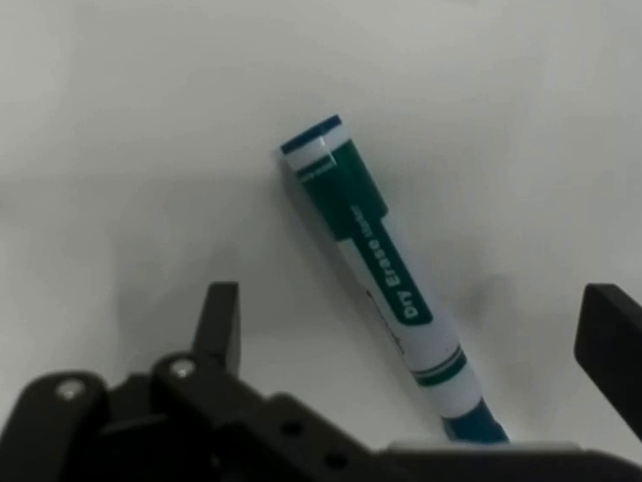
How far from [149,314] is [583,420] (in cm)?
14.7

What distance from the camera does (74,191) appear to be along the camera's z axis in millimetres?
193

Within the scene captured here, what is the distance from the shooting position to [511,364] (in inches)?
8.27

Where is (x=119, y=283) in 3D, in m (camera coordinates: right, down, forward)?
(-0.065, 0.014, 0.199)

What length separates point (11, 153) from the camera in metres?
0.19

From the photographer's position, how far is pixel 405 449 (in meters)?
0.10

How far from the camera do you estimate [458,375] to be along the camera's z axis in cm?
18.8

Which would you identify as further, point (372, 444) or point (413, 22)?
point (372, 444)

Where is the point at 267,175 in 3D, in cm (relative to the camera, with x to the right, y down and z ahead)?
(-1.7, -2.0, 19.6)

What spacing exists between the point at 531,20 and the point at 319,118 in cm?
7.0

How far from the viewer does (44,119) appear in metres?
0.19

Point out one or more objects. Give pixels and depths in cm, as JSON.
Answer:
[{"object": "marker", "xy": [392, 282], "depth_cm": 18.0}]

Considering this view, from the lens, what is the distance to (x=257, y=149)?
0.638ft

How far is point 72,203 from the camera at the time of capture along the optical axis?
19.4cm

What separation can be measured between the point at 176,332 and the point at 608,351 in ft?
0.41

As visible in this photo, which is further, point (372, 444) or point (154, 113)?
point (372, 444)

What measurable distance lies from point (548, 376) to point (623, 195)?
6.3 centimetres
